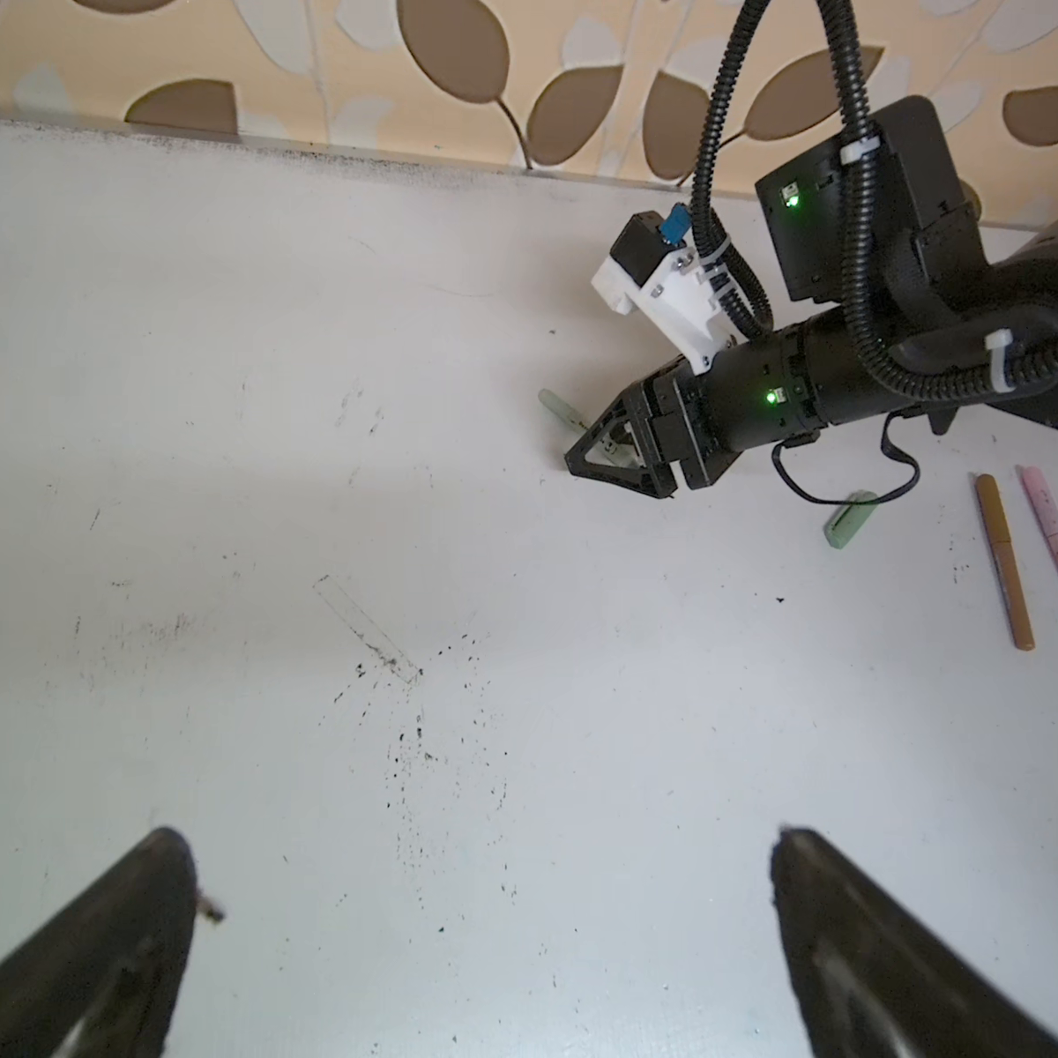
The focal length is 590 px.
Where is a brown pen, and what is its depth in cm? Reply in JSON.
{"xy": [1006, 565], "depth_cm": 45.1}
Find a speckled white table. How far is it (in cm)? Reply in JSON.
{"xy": [54, 478], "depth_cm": 37.3}
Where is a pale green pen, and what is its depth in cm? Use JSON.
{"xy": [555, 405], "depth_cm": 45.2}
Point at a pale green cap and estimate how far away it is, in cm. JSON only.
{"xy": [849, 517], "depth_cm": 44.7}
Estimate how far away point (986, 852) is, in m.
0.37
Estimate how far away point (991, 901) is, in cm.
35.5
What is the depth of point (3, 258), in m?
0.44
